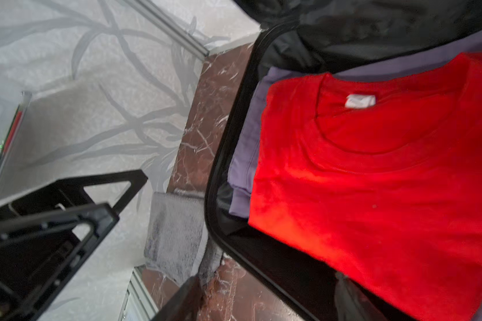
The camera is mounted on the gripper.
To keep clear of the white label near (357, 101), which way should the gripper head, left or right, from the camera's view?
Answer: Left.
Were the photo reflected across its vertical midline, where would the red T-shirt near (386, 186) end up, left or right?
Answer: Left.
